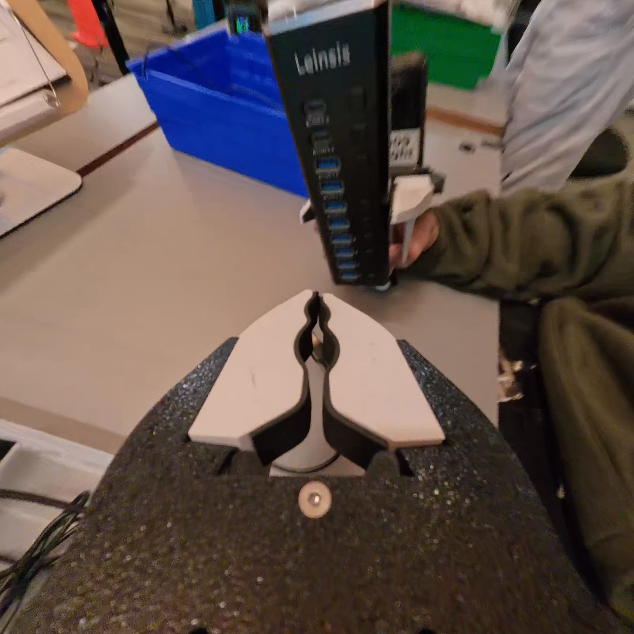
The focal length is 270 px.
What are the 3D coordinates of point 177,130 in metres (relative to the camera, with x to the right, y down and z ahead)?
(-0.205, -0.273, 0.390)

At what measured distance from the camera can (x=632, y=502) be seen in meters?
0.192

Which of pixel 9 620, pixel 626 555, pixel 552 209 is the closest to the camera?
pixel 9 620

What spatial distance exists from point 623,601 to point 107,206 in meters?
0.626

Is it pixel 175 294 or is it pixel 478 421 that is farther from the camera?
pixel 175 294

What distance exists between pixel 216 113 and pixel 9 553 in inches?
17.66

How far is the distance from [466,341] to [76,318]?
0.405 m

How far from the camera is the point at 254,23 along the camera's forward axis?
24.87 inches

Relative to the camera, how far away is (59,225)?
0.327 m

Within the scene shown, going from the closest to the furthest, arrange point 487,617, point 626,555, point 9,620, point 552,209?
point 487,617 < point 9,620 < point 626,555 < point 552,209

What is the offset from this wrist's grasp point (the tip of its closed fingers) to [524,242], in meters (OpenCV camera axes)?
(0.236, -0.074, 0.159)

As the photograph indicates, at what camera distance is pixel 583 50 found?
55.5 cm

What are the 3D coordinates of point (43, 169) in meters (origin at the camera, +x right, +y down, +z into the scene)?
(-0.380, -0.204, 0.370)

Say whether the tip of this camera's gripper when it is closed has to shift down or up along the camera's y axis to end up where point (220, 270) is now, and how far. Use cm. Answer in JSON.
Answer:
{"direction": "up", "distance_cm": 4.4}

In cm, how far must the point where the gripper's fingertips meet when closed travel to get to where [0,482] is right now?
26.6

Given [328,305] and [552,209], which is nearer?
[328,305]

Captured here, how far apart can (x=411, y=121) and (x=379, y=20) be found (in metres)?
0.170

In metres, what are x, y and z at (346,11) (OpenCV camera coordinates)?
(0.011, -0.115, 0.100)

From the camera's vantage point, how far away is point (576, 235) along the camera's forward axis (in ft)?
0.953

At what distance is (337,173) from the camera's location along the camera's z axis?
150mm

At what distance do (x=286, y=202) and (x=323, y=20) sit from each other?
11.54 inches

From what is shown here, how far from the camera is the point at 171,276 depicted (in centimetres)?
30.2

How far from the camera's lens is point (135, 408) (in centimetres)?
22.8

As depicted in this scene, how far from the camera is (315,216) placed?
0.181 m

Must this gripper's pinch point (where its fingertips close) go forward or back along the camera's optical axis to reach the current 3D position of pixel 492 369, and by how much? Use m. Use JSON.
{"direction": "forward", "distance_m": 0.134}

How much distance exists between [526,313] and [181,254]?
444 millimetres

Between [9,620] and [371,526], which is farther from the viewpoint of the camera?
[9,620]
